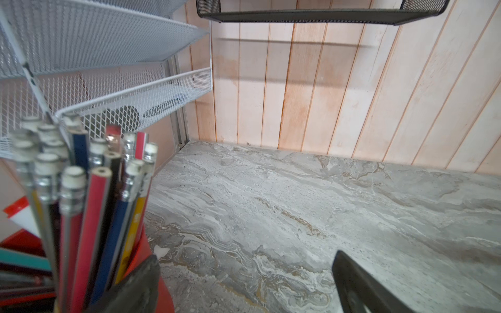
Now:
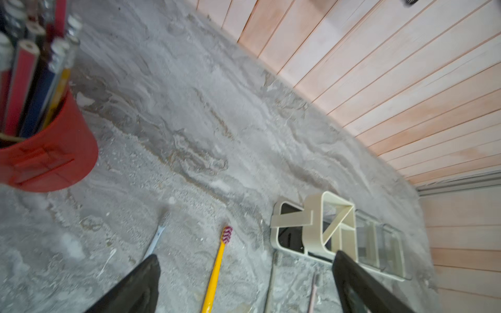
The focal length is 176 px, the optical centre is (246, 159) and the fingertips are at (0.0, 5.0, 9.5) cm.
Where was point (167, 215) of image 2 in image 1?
out of view
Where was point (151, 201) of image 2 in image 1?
out of view
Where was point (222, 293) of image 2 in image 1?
out of view
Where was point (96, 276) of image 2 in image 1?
out of view
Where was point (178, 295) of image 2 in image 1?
out of view
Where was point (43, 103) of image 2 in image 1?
[115, 251]
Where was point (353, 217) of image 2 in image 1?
out of view
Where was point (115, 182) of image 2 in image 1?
out of view
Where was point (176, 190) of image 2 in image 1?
out of view
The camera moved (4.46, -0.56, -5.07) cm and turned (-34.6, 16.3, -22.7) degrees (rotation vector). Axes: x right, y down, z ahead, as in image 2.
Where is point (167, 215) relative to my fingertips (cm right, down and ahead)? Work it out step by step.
Same point in image 1: out of view, so can't triangulate
Estimated depth ≈ 25.1 cm
Right of the camera ≈ -11.2 cm
Down from the camera ≈ 7.5 cm
Offset = (right, down, depth) - fingertips = (-11.2, 7.5, 25.1) - (0.0, 5.0, 9.5) = (-11.2, 2.5, 15.6) cm
Between the fingers? no
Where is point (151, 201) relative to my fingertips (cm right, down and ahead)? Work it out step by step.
Same point in image 1: out of view, so can't triangulate
Estimated depth ≈ 24.8 cm
Right of the camera ≈ -13.3 cm
Down from the camera ≈ 5.4 cm
Offset = (right, down, depth) - fingertips = (-13.3, 5.4, 24.8) - (0.0, 5.0, 9.5) = (-13.3, 0.4, 15.3) cm
Between the fingers? no
